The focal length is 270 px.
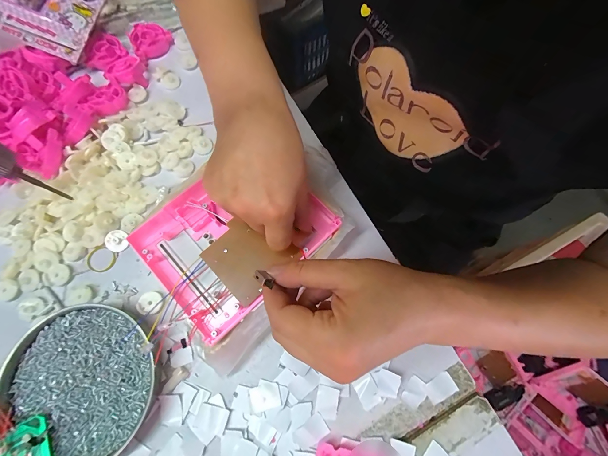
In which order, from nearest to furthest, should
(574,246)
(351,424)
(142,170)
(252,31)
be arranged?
(252,31), (351,424), (142,170), (574,246)

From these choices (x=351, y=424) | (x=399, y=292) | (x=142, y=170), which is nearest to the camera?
(x=399, y=292)

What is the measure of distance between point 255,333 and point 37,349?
20.4cm

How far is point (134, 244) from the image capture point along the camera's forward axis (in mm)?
256

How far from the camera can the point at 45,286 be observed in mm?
279

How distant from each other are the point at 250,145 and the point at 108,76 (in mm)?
298

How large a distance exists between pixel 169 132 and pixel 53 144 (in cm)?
11.9

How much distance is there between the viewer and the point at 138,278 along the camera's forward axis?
0.290 metres

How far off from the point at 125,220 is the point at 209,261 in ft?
0.421

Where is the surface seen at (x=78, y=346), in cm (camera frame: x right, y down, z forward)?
(-21.3, 11.1, 25.4)

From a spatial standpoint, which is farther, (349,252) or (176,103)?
(176,103)

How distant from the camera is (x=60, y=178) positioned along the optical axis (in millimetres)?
299

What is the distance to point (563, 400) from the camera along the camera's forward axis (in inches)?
27.50

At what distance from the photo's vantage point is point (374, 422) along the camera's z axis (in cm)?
25.3

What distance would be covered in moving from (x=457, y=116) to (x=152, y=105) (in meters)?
0.357

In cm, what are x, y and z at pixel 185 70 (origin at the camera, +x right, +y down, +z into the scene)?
(-16.2, -21.5, 36.9)

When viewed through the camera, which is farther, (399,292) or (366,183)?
(366,183)

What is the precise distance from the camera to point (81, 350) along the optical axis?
254 millimetres

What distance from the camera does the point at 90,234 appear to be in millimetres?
290

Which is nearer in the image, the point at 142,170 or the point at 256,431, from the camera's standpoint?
the point at 256,431

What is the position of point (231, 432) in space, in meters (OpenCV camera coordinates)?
(-0.066, 0.186, 0.245)

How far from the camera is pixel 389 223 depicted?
34.8cm

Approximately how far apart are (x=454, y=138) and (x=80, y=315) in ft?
1.197
